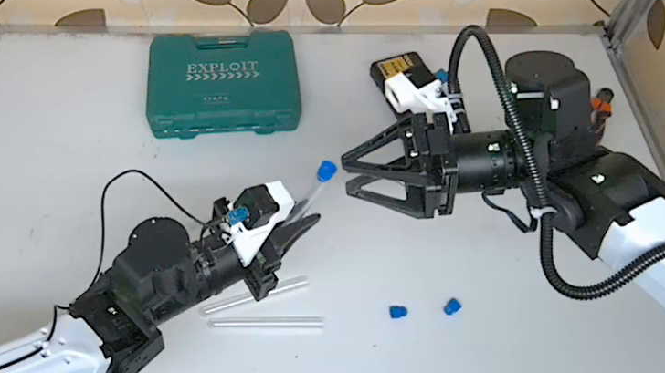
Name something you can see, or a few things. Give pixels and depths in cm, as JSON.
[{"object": "green plastic tool case", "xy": [201, 82], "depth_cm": 108.9}]
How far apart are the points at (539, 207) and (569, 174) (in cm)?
3.7
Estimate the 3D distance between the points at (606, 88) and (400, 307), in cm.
55.1
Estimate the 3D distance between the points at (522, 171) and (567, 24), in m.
0.76
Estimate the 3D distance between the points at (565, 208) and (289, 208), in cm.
24.0
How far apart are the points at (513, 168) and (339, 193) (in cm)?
17.0
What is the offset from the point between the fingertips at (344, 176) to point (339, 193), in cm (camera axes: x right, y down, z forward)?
-0.2, 2.1, 2.6
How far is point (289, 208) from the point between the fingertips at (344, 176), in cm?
6.7
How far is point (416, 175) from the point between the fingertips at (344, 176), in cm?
8.7
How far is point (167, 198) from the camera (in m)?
0.64
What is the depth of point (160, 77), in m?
1.11
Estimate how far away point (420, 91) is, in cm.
67.8
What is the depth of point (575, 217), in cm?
54.9
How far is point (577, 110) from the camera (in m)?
0.57
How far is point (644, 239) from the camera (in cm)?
51.4
